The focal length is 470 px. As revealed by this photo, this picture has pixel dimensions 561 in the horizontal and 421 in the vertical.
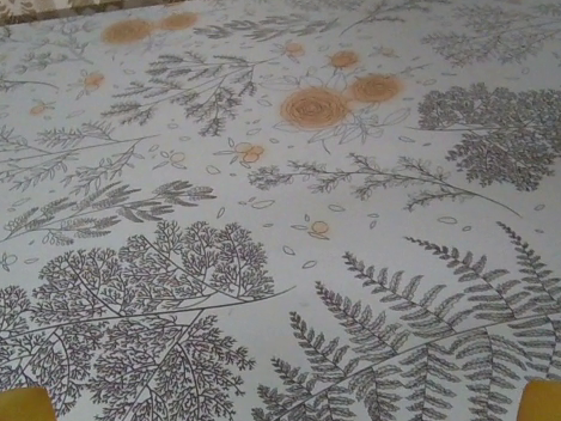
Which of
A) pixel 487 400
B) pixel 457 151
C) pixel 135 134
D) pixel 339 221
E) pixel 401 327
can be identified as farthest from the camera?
pixel 135 134

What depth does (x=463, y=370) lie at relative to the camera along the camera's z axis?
169mm

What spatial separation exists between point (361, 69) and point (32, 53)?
0.817ft

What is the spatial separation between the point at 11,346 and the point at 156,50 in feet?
0.764

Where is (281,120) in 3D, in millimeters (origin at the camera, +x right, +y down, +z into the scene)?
(1, -53, 277)

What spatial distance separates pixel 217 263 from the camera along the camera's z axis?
8.31 inches

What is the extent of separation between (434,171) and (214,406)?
0.510 feet

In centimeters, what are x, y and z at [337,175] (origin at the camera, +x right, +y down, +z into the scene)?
(3.0, -1.8, 24.3)

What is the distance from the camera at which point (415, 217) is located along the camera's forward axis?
0.220 meters

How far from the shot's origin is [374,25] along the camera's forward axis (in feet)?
1.129

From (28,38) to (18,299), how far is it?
0.845 ft

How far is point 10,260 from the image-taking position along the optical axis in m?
0.222

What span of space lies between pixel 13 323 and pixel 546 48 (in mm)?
345

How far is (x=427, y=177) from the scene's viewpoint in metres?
0.237

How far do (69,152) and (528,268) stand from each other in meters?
0.249

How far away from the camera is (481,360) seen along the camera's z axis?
0.560 feet

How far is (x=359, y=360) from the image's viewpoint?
0.573ft

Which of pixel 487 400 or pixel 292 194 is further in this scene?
pixel 292 194

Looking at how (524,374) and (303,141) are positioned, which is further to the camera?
(303,141)

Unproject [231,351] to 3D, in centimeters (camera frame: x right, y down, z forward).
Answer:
(-1.9, 5.5, 18.1)

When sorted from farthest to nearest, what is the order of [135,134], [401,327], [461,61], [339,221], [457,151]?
1. [461,61]
2. [135,134]
3. [457,151]
4. [339,221]
5. [401,327]

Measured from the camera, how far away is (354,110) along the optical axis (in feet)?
0.912

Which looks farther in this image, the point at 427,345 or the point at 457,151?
the point at 457,151
